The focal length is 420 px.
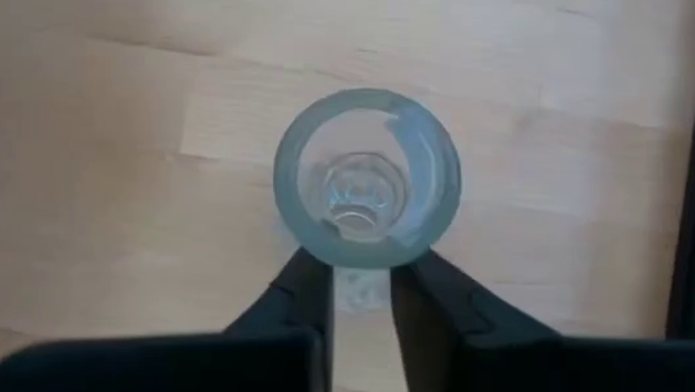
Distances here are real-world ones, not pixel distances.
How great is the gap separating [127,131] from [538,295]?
205mm

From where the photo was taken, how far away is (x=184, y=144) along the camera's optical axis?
0.633 ft

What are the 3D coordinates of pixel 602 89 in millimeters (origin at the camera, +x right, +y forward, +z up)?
(117, 199, 49)

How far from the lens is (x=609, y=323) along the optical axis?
0.20m

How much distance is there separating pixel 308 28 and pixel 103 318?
0.17 meters

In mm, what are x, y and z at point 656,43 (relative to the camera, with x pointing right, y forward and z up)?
(142, 200, 70)

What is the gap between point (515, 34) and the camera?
0.20 metres

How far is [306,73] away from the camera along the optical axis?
0.19 metres

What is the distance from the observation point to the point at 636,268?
200mm

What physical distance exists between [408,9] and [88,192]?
173mm

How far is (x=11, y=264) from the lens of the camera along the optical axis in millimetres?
190

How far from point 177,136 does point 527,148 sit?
0.532 ft

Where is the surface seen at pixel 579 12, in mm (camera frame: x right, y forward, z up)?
(107, 199, 85)

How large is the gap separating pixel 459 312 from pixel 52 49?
0.22 meters

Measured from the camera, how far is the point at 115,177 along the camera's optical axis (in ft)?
0.63

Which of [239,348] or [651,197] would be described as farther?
[651,197]

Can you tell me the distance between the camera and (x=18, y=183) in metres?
0.19

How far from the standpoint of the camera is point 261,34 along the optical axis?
7.63 inches

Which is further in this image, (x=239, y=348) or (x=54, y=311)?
(x=54, y=311)

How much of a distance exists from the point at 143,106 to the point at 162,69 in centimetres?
2.0
